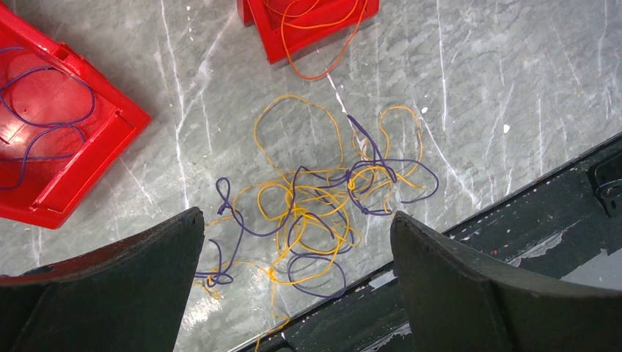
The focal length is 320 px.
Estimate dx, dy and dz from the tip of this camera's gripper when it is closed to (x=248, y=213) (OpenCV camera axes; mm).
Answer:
(-56, 18, 168)

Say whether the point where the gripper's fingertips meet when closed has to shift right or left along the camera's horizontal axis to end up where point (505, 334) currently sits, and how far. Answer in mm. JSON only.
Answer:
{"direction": "right", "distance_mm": 45}

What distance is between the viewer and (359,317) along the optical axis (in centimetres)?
34.1

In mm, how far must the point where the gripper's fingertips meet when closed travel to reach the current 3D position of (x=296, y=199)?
177

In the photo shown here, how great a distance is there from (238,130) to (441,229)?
24.6cm

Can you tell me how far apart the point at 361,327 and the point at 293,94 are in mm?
257

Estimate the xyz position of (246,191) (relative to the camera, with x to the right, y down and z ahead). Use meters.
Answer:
(-0.064, 0.014, 0.317)

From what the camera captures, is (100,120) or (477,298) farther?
(100,120)

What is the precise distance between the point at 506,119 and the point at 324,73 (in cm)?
22.3

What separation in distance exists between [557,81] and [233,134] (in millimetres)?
389

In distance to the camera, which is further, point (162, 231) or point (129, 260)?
point (162, 231)

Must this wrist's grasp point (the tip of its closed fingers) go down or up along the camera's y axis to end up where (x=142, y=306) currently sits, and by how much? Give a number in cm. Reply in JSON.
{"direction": "down", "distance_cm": 2.1}

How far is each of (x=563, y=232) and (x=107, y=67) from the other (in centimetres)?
53.3

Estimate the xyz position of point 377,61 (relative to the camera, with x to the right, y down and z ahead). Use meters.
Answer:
(0.072, -0.124, 0.338)

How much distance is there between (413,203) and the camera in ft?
1.147

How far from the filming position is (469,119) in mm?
360

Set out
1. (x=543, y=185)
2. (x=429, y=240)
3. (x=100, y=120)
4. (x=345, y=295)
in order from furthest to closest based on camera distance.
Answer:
(x=543, y=185) > (x=345, y=295) > (x=100, y=120) > (x=429, y=240)

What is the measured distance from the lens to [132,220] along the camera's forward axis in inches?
11.74

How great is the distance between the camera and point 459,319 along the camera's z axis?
8.1 cm

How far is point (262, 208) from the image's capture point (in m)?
0.320

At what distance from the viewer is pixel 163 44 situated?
0.300 m

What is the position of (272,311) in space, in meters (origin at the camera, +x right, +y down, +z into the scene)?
(-0.039, 0.137, 0.324)

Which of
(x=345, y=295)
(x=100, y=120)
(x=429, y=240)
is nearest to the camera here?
(x=429, y=240)

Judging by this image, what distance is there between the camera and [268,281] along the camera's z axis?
323mm

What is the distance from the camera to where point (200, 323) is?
0.312 meters

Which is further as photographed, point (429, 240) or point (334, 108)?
point (334, 108)

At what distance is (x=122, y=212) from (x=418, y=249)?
285 millimetres
